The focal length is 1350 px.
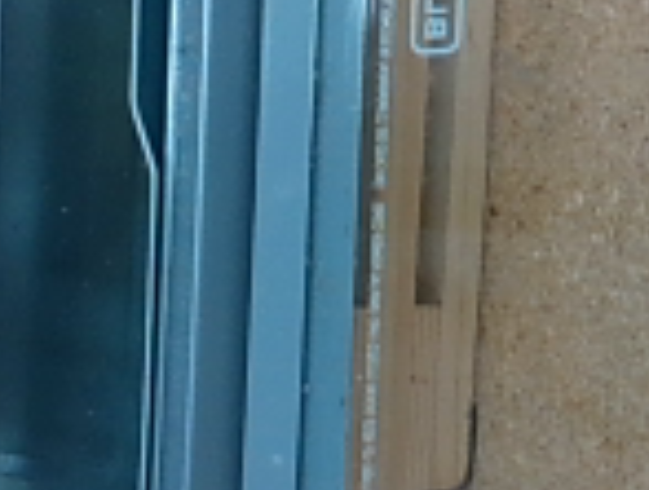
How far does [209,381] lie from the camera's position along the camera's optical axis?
0.896 feet

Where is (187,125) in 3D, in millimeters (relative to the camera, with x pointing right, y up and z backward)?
(-27, 24, -274)

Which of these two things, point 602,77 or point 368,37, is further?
point 602,77

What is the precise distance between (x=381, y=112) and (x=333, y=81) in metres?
0.013

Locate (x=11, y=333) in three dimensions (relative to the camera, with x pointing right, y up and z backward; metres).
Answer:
(-0.076, -0.021, -0.339)

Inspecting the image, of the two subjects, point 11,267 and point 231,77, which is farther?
point 11,267

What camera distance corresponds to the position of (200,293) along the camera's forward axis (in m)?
0.271

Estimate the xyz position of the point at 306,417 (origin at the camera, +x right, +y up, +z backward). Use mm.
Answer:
(-3, -34, -271)

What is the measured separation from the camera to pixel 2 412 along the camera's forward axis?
340 millimetres

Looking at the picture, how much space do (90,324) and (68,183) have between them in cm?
3.3

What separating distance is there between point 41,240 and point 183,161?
0.221 ft

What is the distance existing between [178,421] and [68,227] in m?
0.069

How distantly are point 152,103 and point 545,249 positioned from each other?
99 mm

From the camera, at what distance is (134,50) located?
0.274 meters

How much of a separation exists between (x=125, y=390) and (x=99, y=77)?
0.070m

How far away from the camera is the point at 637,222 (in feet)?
0.969

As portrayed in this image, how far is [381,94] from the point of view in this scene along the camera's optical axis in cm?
26.5

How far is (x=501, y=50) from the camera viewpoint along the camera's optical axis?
1.062ft

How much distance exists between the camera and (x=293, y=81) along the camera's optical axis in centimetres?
27.4

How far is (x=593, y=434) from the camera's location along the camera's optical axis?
0.989 ft

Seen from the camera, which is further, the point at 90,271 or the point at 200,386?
the point at 90,271
